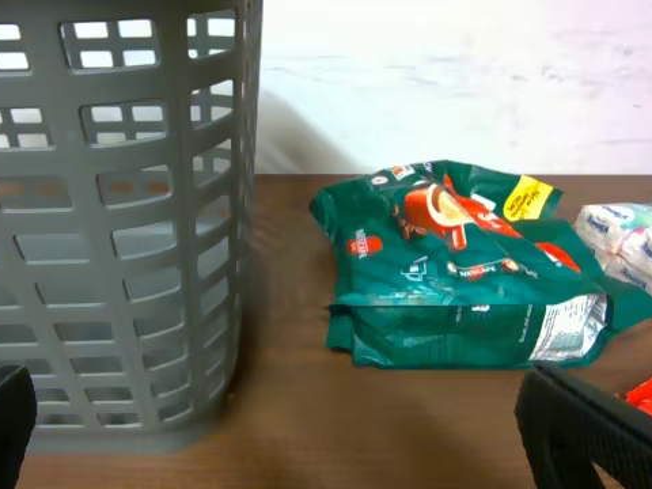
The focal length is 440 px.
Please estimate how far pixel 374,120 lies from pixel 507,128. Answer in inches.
Close to 7.1 inches.
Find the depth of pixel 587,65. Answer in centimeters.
57.6 centimeters or so.
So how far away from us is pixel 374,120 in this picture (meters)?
Looks like 0.597 meters.
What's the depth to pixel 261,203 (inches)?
Its depth is about 21.8 inches.
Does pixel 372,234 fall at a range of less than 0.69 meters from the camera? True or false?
true
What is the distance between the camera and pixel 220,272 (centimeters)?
I'd estimate 20.4 centimeters.
